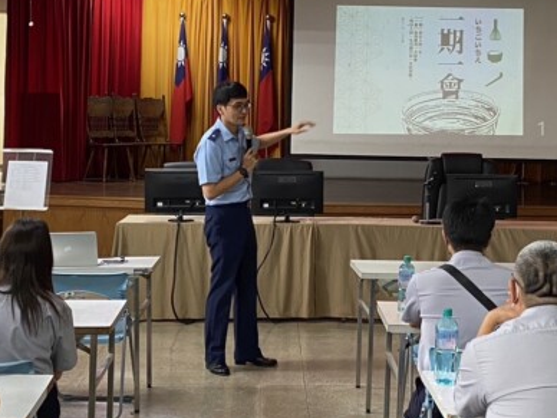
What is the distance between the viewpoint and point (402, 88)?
11006 mm

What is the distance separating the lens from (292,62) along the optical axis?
1119 cm

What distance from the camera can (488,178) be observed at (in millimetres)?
8033

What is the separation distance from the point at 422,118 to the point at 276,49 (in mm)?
3164

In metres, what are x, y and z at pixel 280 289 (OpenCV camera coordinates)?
(0.02, 0.58, 8.15)

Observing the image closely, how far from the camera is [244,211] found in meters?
6.52

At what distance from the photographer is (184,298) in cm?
804

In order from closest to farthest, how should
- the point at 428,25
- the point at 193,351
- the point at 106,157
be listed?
the point at 193,351 < the point at 428,25 < the point at 106,157

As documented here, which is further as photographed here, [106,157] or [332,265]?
[106,157]

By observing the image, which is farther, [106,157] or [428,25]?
[106,157]

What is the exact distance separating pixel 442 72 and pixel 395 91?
1.65 ft

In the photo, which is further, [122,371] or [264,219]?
[264,219]

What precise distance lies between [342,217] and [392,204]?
163 centimetres

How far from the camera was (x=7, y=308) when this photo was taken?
391 cm

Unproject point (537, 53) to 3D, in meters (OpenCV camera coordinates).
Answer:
(2.59, -1.55, 11.00)

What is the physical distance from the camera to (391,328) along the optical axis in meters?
4.49

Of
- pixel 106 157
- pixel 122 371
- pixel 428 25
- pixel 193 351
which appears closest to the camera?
pixel 122 371

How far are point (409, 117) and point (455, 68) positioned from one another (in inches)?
26.1

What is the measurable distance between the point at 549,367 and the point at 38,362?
1930 millimetres

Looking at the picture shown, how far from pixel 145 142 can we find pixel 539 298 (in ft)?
35.8

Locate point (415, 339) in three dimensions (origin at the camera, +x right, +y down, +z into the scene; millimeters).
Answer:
(576, 547, 4710)

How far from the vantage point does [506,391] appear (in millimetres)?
2743

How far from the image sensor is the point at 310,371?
6768 millimetres
